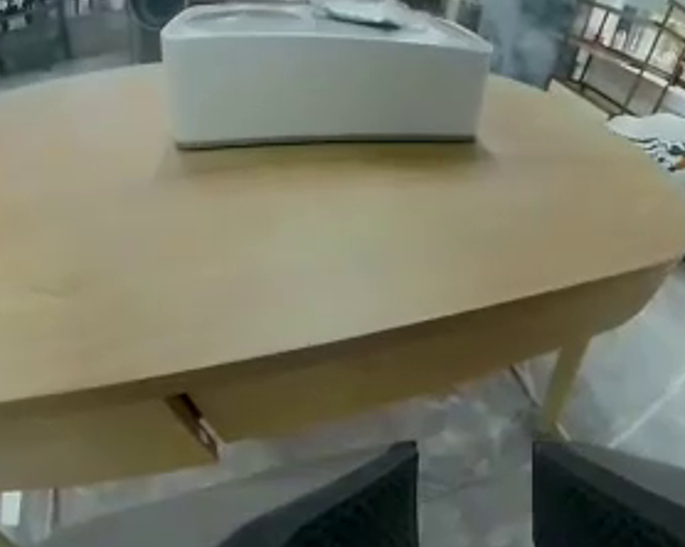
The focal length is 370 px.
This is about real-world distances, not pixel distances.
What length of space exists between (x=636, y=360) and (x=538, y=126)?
617 millimetres

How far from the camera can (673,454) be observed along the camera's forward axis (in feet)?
1.53

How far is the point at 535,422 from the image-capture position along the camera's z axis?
0.55m

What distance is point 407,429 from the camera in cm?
59.1

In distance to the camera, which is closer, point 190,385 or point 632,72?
point 190,385

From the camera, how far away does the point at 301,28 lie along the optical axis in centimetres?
25.8

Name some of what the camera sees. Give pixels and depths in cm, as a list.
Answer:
- desk (178, 262): 21.0 cm
- drawer (351, 383): 24.2 cm

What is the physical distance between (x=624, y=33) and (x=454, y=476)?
8.603 ft

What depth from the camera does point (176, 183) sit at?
27.0 cm

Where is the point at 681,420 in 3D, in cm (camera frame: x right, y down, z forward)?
(65.2, 31.6, 51.1)

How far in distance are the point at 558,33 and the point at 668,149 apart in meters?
1.34

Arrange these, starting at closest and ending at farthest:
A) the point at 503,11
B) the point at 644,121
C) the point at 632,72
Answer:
1. the point at 644,121
2. the point at 632,72
3. the point at 503,11

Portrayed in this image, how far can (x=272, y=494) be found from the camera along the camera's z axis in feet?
0.25

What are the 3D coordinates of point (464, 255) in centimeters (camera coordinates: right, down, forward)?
(7.0, -1.1, 21.0)

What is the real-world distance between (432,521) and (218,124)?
555 mm

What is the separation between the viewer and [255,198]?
25.4 cm

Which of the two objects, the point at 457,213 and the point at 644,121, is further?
the point at 644,121

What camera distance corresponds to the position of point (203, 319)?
18.2 centimetres
